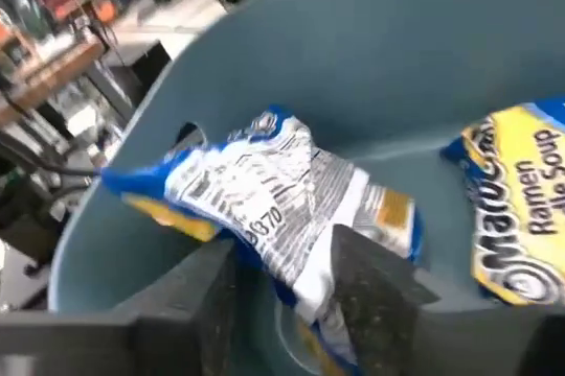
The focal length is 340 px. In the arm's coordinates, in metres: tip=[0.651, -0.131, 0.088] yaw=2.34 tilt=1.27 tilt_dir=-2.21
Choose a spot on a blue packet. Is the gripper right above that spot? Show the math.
Blue packet: pixel (267, 204)
Spot straight below the gripper: (284, 245)
Error right in the picture ≈ 0.001 m
Error up in the picture ≈ 0.006 m
Picture right, in the arm's axes = (cos(yaw), sin(yaw)) = (cos(2.34), sin(2.34)) = (-0.696, 0.718)
Picture up, in the arm's axes = (-sin(yaw), cos(yaw)) = (-0.718, -0.696)
Move = error right · picture right + error up · picture up = 0.001 · (-0.696, 0.718) + 0.006 · (-0.718, -0.696) = (-0.005, -0.003) m
Goal = tip + move = (0.651, -0.131) + (-0.005, -0.003) = (0.646, -0.134) m
Distance to move = √((-0.005)² + (-0.003)²) = 0.006 m
Lined up (within 0.02 m)? 0.006 < 0.02, so yes
